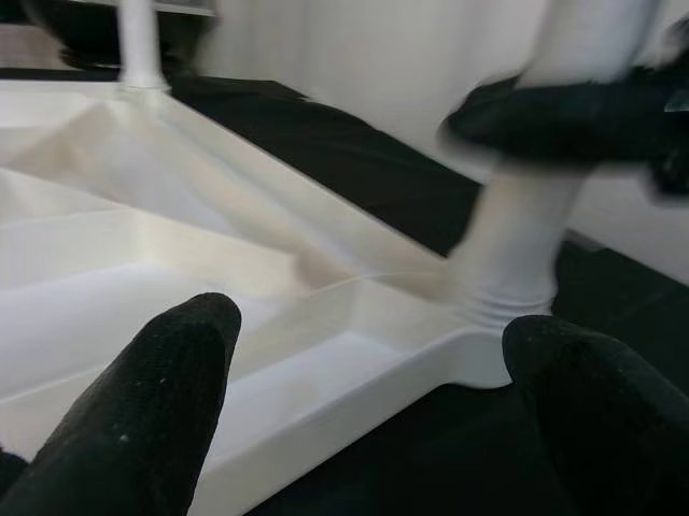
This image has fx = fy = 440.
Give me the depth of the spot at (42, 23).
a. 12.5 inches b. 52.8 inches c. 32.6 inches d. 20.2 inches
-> c
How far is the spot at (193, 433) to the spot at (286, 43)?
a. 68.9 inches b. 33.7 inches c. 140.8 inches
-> b
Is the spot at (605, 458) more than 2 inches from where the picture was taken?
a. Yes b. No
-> a
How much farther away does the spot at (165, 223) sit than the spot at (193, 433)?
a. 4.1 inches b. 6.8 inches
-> b
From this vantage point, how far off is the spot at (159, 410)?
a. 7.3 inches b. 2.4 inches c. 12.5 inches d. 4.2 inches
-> b
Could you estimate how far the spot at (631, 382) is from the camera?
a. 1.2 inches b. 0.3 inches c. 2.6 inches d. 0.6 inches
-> c
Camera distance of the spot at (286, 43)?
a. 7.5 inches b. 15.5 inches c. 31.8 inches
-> c
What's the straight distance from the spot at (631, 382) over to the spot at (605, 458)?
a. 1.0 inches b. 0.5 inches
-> b
